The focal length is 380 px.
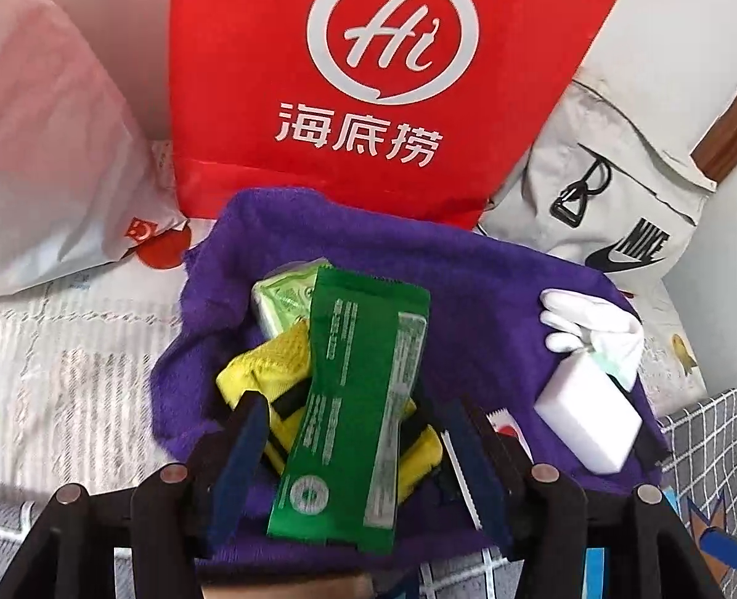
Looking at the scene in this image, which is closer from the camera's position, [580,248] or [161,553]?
[161,553]

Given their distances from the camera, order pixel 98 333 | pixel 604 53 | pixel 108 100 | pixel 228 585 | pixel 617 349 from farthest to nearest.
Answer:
pixel 604 53, pixel 617 349, pixel 98 333, pixel 108 100, pixel 228 585

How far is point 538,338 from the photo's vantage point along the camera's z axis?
0.940 feet

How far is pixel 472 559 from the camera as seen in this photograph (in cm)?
18.1

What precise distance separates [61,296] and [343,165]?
203 millimetres

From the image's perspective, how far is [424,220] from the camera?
0.272 metres

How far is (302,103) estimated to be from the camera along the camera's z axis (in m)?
0.184

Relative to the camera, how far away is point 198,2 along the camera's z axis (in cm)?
12.4

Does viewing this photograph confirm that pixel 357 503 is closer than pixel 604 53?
Yes

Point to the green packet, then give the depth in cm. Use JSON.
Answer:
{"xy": [359, 405], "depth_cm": 16.0}

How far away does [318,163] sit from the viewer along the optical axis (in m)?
0.221

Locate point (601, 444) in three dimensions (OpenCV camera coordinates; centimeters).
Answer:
(16.0, 9.8, 21.0)

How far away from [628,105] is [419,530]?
0.351 meters

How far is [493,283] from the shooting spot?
0.972 ft

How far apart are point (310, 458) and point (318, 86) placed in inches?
7.17

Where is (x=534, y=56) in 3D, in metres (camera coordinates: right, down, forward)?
(0.093, -0.134, 0.163)

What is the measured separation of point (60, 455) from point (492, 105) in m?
0.314

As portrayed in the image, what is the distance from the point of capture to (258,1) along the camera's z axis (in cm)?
13.0
